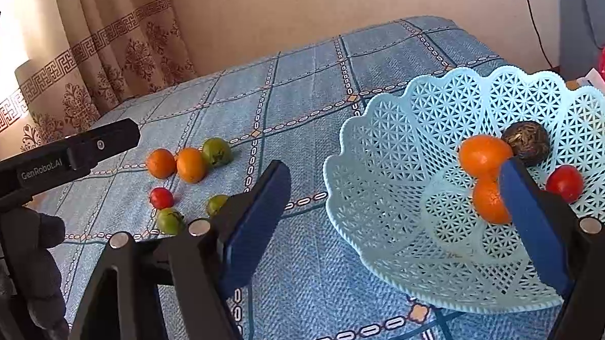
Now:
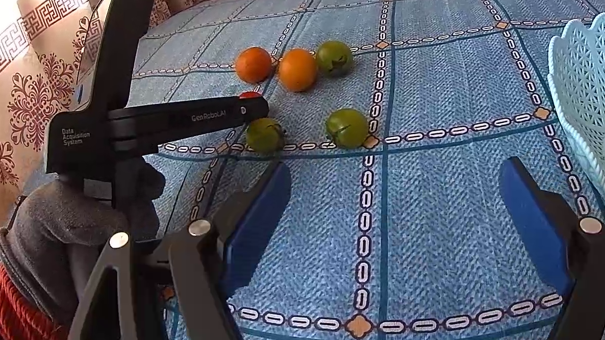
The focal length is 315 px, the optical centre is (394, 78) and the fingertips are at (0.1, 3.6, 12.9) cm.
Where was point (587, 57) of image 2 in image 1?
[402, 122]
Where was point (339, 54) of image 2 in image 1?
[218, 149]
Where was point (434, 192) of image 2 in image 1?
[283, 252]
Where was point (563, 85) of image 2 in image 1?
[366, 156]
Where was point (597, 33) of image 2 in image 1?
[412, 97]
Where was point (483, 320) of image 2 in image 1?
out of view
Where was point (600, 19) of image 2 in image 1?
[414, 83]
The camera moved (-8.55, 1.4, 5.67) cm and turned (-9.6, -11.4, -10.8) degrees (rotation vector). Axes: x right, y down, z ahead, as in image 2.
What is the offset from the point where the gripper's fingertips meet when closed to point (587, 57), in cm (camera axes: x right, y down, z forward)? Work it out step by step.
In image 1: (402, 122)
Lens distortion: too large to triangulate
Estimated depth ~ 19.5 cm
Right of the camera ~ 13.8 cm
Down from the camera ~ -1.5 cm
From the fingertips = (right, down, depth) - fingertips = (13.8, -1.5, 19.5) - (0.1, 3.6, 12.9) = (13.7, -5.1, 6.6) cm
Would closing now pinch that exact spot? no
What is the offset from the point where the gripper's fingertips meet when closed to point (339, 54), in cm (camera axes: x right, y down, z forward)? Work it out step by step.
In image 1: (218, 149)
Lens distortion: too large to triangulate
Estimated depth ~ 27.6 cm
Right of the camera = (x - centre x) * depth / focal length = (339 - 394) * 27.6 / 315 = -4.8 cm
Down from the camera = (y - centre y) * depth / focal length = (54 - 78) * 27.6 / 315 = -2.1 cm
From the fingertips = (right, down, depth) - fingertips = (-4.8, -2.1, 27.6) - (0.1, 3.6, 12.9) = (-4.9, -5.7, 14.7) cm
Would closing now pinch that exact spot? no
